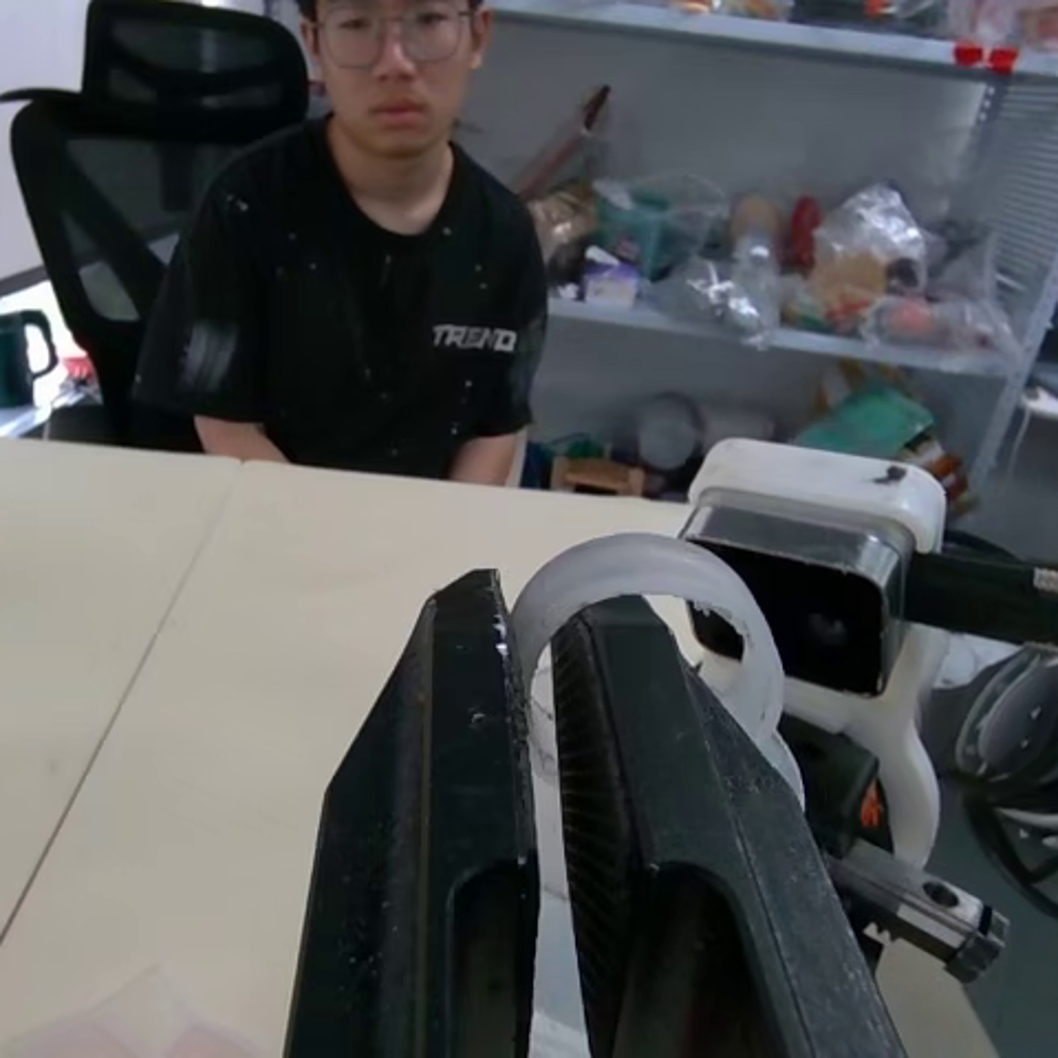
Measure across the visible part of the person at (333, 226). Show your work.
Real size: about 38.3 cm
Opposite edges: (195, 212), (539, 248)
Apparent size = sqrt((539 - 195)^2 + (248 - 212)^2) = 346 px
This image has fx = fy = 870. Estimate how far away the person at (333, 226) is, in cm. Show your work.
Distance = focal length * real size / apparent size = 870 * 38.3 / 346 = 96.3 cm
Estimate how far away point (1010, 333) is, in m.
1.481
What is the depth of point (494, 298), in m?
0.981
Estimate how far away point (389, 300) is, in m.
0.937
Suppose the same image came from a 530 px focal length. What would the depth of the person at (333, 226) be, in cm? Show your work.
Distance = focal length * real size / apparent size = 530 * 38.3 / 346 = 58.7 cm
